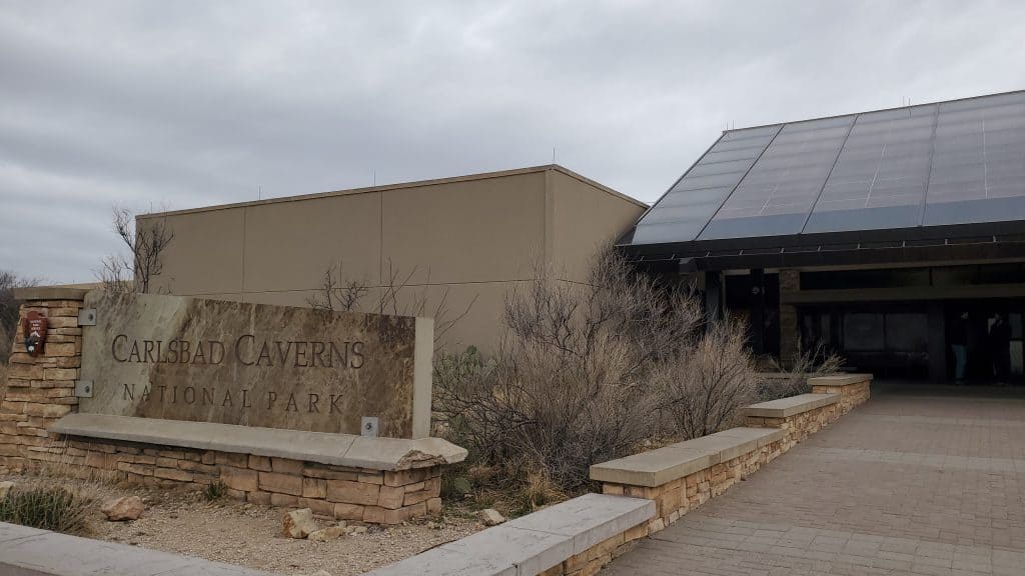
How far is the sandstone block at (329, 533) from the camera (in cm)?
646.9
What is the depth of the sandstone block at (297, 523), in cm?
655.1
